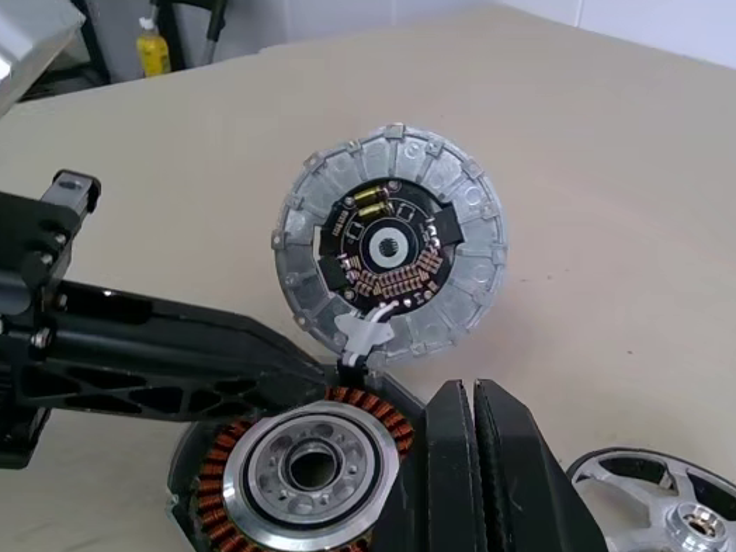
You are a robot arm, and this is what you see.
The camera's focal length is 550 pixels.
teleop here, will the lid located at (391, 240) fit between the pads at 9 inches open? Yep
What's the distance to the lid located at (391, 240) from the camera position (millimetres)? Approximately 212 millimetres
